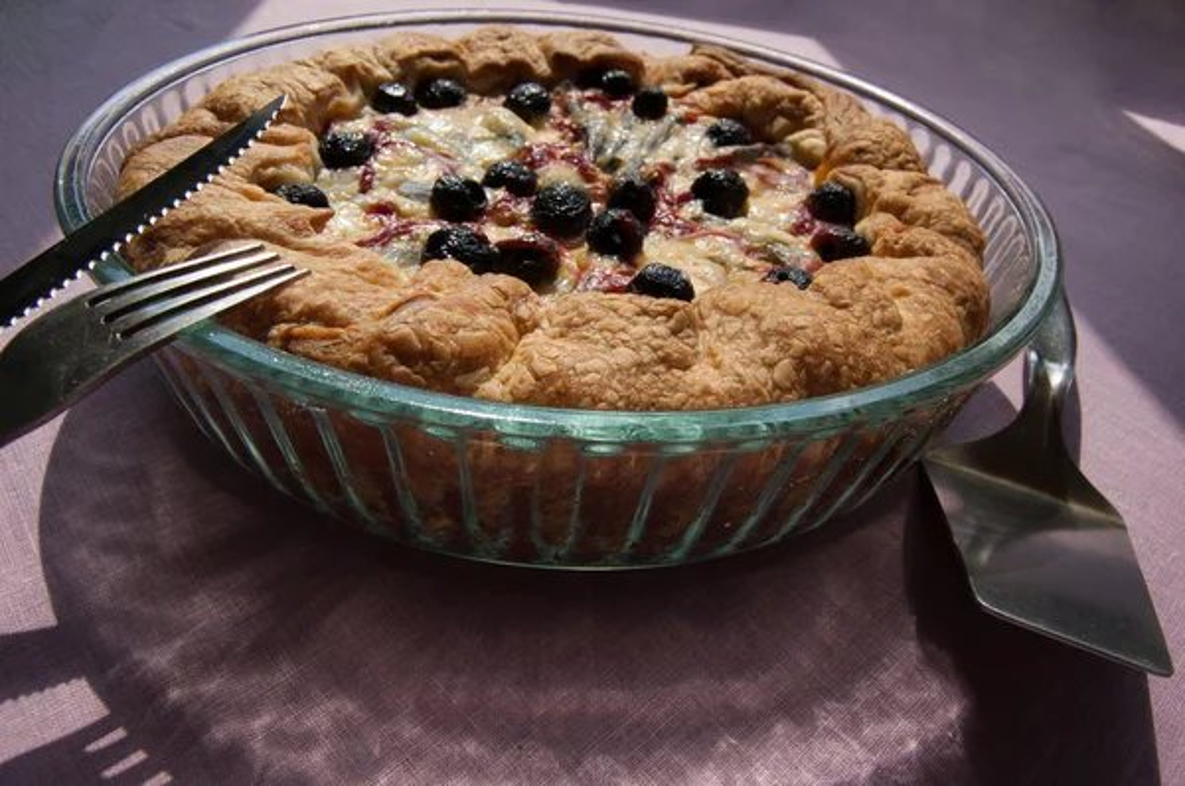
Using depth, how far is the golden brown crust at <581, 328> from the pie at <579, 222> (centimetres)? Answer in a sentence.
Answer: The distance from the golden brown crust at <581, 328> to the pie at <579, 222> is 7.3cm.
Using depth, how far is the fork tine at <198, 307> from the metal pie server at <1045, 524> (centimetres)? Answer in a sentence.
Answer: The distance from the fork tine at <198, 307> to the metal pie server at <1045, 524> is 22.0cm.
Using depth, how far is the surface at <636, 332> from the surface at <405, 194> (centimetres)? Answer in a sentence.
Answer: The distance from the surface at <636, 332> to the surface at <405, 194> is 11.3cm.
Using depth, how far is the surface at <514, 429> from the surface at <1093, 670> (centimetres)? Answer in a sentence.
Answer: The distance from the surface at <514, 429> to the surface at <1093, 670> is 15.9cm.
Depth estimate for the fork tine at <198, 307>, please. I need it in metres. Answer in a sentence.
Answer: The fork tine at <198, 307> appears at a camera distance of 0.298m.
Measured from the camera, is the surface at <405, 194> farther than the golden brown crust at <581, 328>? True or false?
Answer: true
